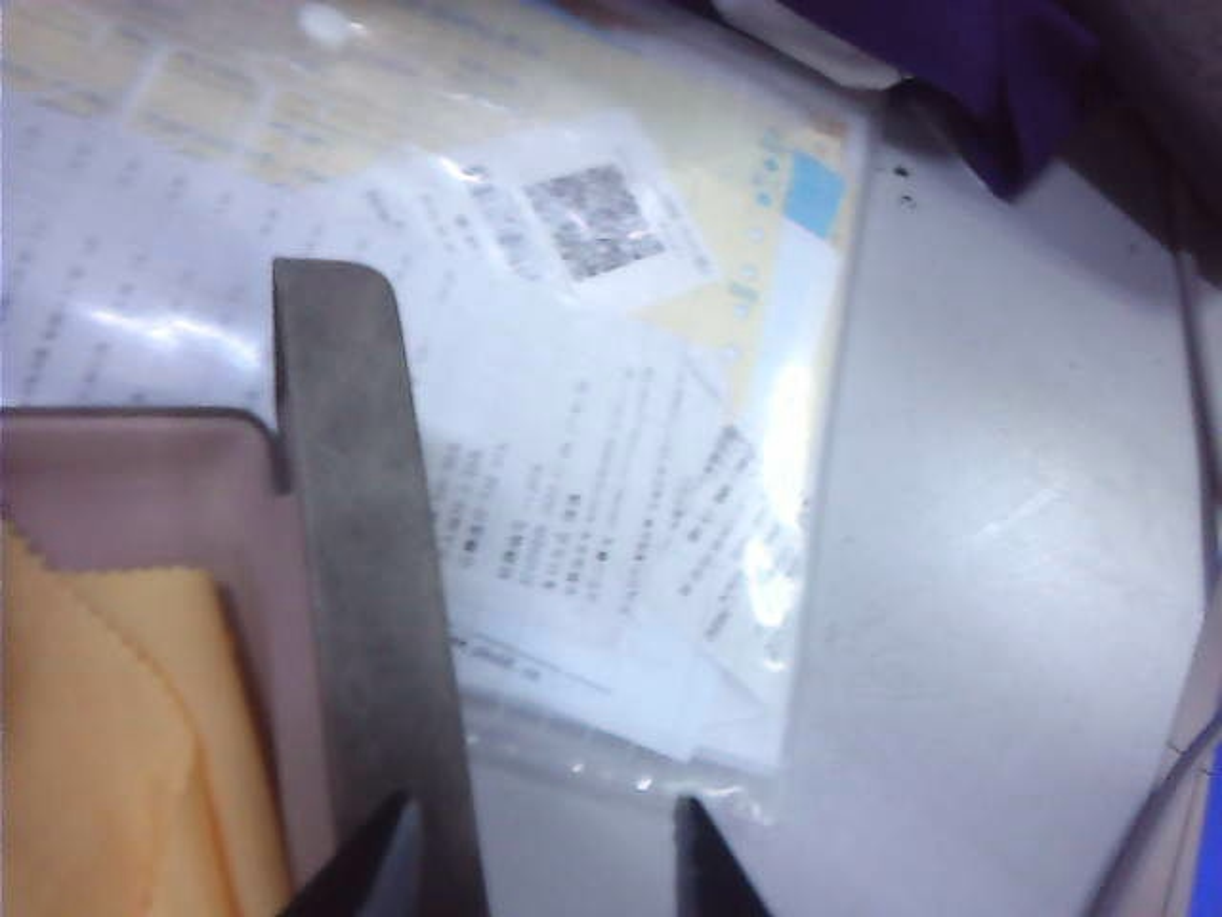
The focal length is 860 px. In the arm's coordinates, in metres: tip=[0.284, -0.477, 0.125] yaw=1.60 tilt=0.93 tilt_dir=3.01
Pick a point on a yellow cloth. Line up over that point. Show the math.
Yellow cloth: pixel (96, 747)
Where the gripper would land: (476, 820)
Gap right in the image ≈ -0.068 m
Gap up in the image ≈ 0.010 m
Image right, in the arm's axes = (cos(yaw), sin(yaw)) = (cos(1.60), sin(1.60)) = (-0.029, 1.000)
Image up, in the arm's axes = (-sin(yaw), cos(yaw)) = (-1.000, -0.029)
Move = gap right × image right + gap up × image up = -0.068 × (-0.029, 1.000) + 0.010 × (-1.000, -0.029) = (-0.008, -0.068) m
New position = tip + move = (0.284, -0.477) + (-0.008, -0.068) = (0.276, -0.545) m
Distance to move = √((-0.008)² + (-0.068)²) = 0.068 m
Lined up to begin with (within 0.02 m)? 0.068 ≥ 0.02, so no
